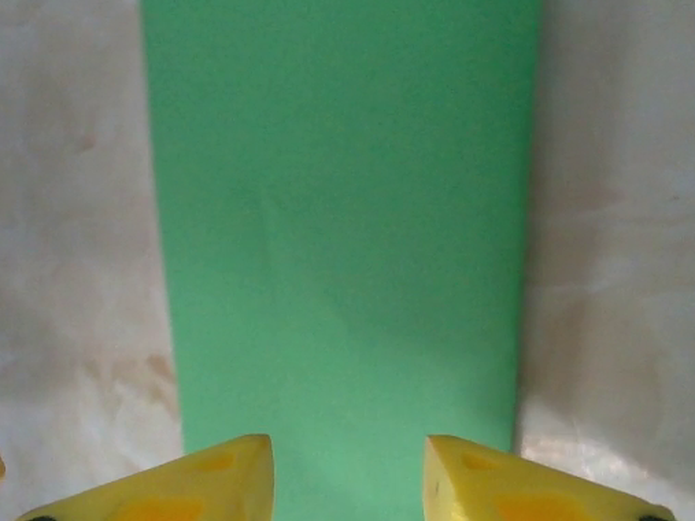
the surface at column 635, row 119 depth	8.5 cm
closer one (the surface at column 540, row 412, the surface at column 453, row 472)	the surface at column 453, row 472
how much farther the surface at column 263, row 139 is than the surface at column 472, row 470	4.7 cm
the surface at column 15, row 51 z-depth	16.6 cm
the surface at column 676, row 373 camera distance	9.0 cm
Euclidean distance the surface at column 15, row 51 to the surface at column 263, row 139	10.2 cm
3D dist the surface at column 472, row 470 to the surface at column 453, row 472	0.3 cm
